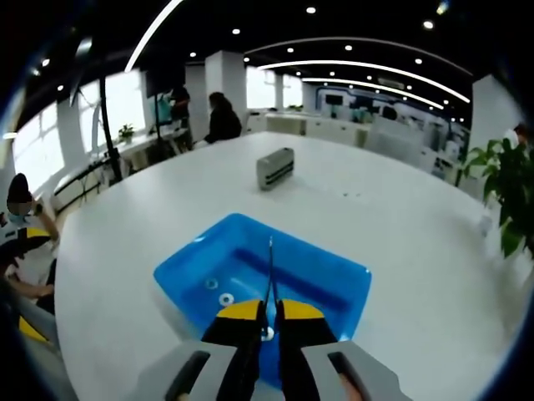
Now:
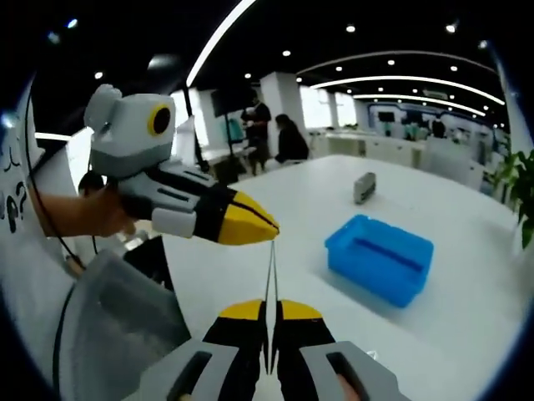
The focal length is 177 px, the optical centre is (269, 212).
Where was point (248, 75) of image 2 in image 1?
[193, 54]
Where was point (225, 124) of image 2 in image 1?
[154, 105]
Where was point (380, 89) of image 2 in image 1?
[332, 74]
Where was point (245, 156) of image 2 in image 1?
[175, 138]
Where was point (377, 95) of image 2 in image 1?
[328, 79]
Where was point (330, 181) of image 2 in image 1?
[241, 162]
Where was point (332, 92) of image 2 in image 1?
[280, 74]
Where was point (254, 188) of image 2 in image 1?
[153, 175]
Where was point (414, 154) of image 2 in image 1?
[359, 135]
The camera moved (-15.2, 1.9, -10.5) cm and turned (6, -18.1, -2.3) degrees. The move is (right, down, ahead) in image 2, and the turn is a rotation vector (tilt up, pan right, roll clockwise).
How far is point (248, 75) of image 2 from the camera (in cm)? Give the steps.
In image 1: (193, 54)
Lens distortion: too large to triangulate
Estimated depth ≈ 316.4 cm
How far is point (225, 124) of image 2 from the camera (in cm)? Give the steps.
In image 1: (154, 105)
Lens distortion: too large to triangulate
Estimated depth ≈ 163.9 cm
